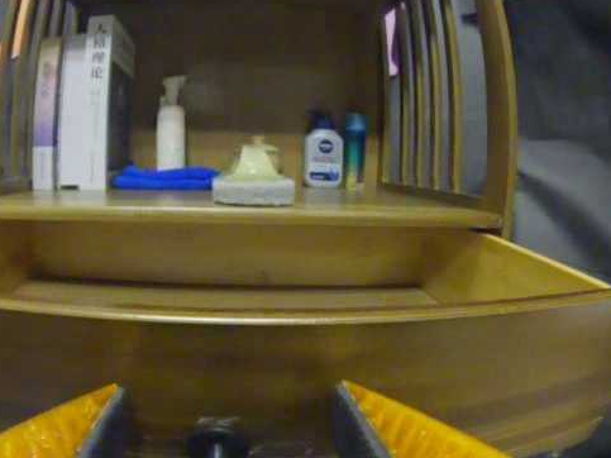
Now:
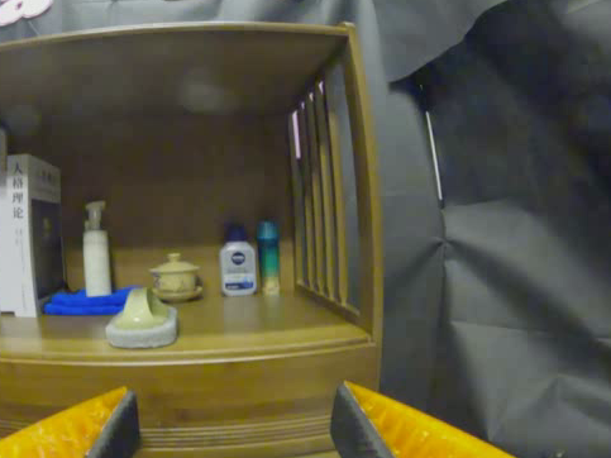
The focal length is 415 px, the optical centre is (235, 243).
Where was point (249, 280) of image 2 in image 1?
[335, 171]
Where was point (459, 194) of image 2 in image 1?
[529, 129]
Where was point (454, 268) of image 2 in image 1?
[522, 201]
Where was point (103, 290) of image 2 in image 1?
[178, 167]
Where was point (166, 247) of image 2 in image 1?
[245, 132]
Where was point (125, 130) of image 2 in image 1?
[211, 14]
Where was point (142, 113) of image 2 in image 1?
out of view
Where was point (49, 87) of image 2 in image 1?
out of view
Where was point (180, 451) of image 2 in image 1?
hidden
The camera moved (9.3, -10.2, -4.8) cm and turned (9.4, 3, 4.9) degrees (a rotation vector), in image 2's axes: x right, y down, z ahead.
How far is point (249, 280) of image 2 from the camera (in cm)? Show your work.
Same point in image 1: (335, 171)
Lens distortion: too large to triangulate
Depth by eye ≈ 71.7 cm
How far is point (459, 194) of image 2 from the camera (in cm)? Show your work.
Same point in image 1: (529, 129)
Lens distortion: too large to triangulate
Depth by eye ≈ 95.0 cm
